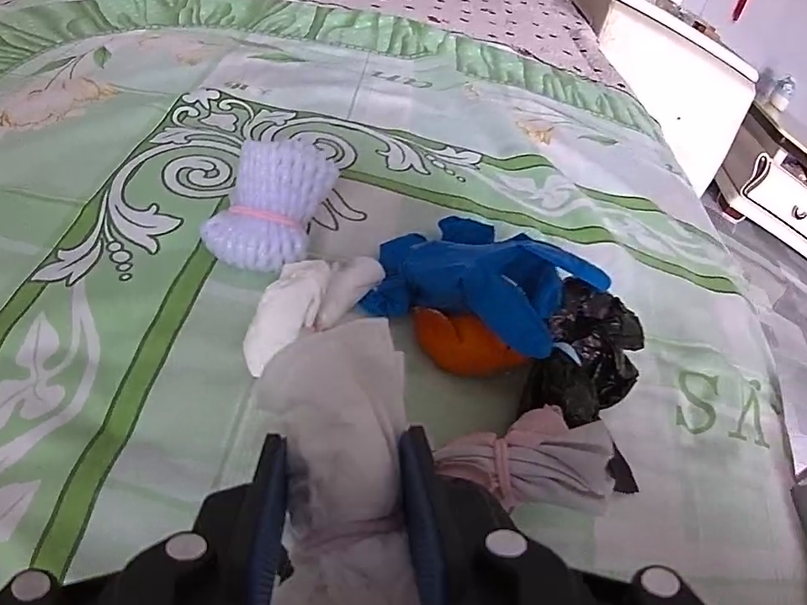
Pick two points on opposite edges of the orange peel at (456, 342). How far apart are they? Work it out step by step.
Real size ≈ 5.5 cm
Endpoints: (416, 309), (497, 375)
Size in the image = √((497 − 416)² + (375 − 309)²) = 104 px
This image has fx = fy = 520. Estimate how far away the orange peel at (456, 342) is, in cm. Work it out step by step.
Distance = focal length × real size / size in the image = 520 × 5.5 / 104 = 27.5 cm
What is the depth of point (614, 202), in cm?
41.4
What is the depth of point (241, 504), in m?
0.094
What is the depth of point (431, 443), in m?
0.240
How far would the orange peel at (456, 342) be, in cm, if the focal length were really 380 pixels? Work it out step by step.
Distance = focal length × real size / size in the image = 380 × 5.5 / 104 = 20.1 cm
